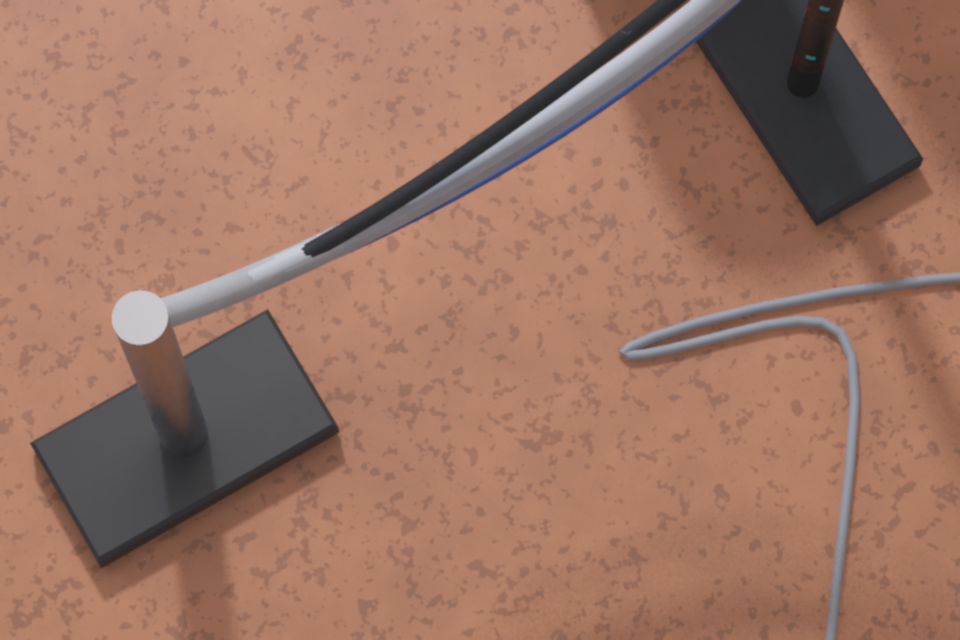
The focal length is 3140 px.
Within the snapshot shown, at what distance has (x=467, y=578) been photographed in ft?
4.430

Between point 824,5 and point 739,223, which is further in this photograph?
point 739,223

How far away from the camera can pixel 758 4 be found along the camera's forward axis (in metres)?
1.407

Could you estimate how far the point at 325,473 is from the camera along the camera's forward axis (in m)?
1.363

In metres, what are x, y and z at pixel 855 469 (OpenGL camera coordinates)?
(0.163, -0.065, -1.364)

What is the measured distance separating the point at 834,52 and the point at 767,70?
3.1cm

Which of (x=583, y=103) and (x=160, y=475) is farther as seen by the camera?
(x=160, y=475)

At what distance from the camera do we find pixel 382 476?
1363 millimetres

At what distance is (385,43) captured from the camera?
141.8 centimetres

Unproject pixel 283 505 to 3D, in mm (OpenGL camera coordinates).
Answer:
(-85, -80, -1359)

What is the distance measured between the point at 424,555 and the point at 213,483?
3.78 inches

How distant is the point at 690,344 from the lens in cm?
137.5

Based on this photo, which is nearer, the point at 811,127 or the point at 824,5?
the point at 824,5

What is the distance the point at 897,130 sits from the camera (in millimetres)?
1391

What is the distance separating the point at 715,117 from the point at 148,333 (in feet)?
1.116

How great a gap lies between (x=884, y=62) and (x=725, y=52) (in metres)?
0.074

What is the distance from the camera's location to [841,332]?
137.6cm

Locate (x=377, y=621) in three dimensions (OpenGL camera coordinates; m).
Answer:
(-0.044, -0.129, -1.345)

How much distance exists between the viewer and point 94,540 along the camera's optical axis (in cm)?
134.0

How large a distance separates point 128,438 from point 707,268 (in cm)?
26.6

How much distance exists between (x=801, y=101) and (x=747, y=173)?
0.040 m
